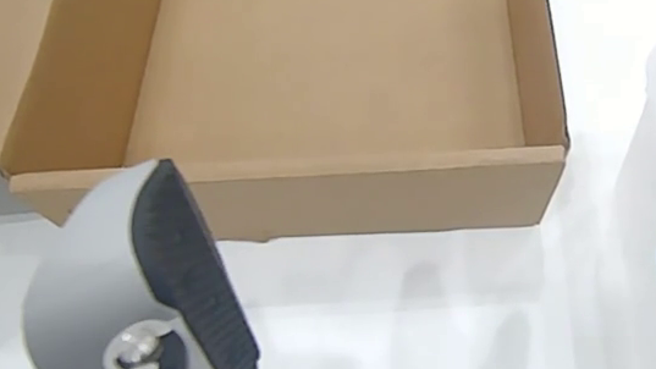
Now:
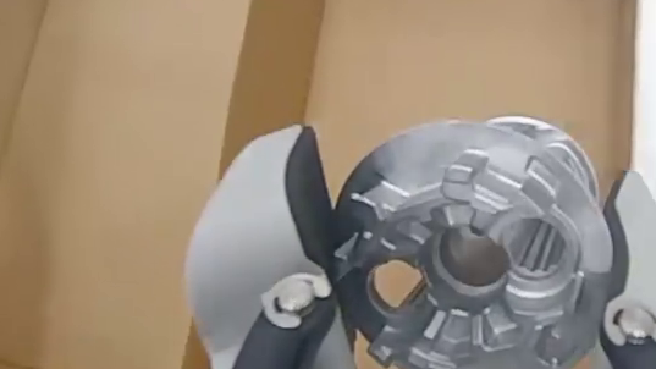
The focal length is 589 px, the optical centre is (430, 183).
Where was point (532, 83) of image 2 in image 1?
out of view
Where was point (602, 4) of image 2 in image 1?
out of view
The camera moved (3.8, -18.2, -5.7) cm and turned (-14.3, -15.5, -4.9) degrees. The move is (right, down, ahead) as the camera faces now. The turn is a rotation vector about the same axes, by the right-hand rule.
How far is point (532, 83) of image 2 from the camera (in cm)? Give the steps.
Match in image 1: out of view, so can't triangulate
Depth: about 36.2 cm
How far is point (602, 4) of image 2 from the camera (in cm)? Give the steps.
Match in image 1: out of view, so can't triangulate
Depth: about 36.3 cm
